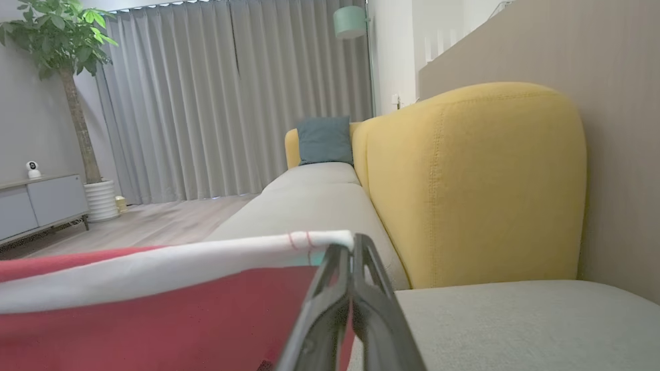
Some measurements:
Tell me if the surface at (128, 103) is nearer to the camera than 500 cm. Write 1 for yes and 0 for no.
1
Tell me the distance from the camera to the surface at (247, 81). Answer in cm.
376 cm
Estimate the extra distance from the camera to the surface at (378, 202) compared with the surface at (208, 265). Answer in cm.
108 cm
From where this photo was taken, how far away is the surface at (562, 161), in cm?
54 cm
Checking: how far is the surface at (333, 144) from my camera right now, in cm?
284 cm
Camera distance of the surface at (381, 3), in cm?
280 cm
